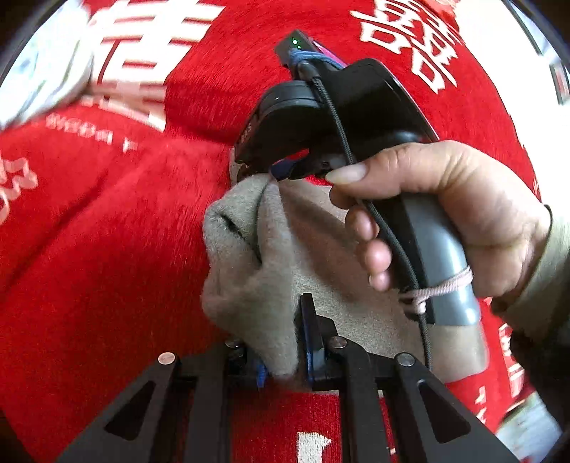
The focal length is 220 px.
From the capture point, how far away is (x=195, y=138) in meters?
0.333

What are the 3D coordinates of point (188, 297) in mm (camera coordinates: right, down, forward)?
(-63, 35, 128)

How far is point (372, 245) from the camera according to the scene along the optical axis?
10.7 cm

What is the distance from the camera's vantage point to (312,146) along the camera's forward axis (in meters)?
0.127

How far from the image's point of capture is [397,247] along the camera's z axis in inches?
3.87

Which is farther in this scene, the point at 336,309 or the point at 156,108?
the point at 156,108

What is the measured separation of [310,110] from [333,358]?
0.360 feet

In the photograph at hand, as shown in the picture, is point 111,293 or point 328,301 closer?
point 111,293

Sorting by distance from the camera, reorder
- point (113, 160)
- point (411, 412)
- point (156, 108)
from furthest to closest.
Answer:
point (156, 108), point (113, 160), point (411, 412)

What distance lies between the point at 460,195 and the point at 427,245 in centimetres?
2.9

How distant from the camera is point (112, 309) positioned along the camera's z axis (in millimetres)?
98

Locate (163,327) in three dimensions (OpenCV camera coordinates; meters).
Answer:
(-0.073, 0.049, 0.108)

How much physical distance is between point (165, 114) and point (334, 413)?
463 mm

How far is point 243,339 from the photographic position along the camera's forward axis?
0.084 metres

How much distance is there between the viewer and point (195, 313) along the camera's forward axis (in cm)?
12.3

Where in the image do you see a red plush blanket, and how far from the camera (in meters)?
(107, 249), 0.121 meters

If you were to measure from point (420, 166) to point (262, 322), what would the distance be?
0.094 metres

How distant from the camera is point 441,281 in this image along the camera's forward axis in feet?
0.269
